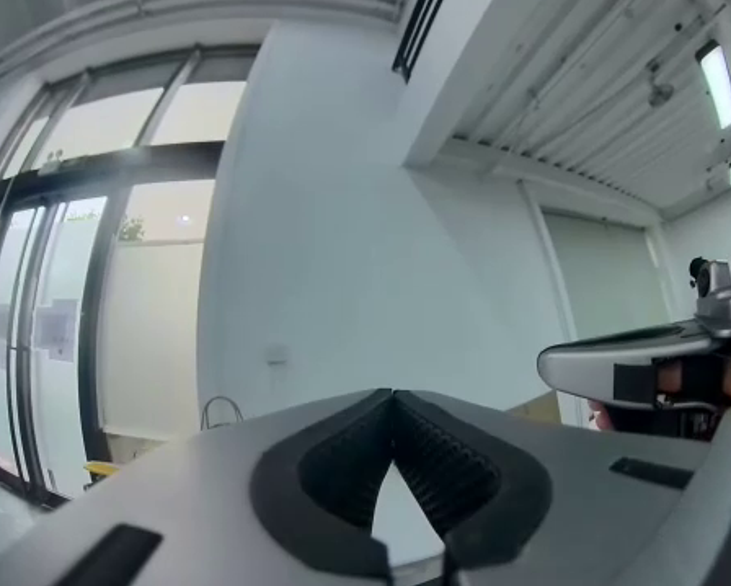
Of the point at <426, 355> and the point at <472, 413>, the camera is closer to the point at <472, 413>.
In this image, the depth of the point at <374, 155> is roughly 1.52 m.
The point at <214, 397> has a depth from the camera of 1.01 m.
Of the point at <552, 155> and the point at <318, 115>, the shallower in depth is the point at <318, 115>.
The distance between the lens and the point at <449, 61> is 0.86 m.
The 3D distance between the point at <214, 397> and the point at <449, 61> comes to 1.94 m.
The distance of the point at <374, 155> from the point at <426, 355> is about 1.32 m.
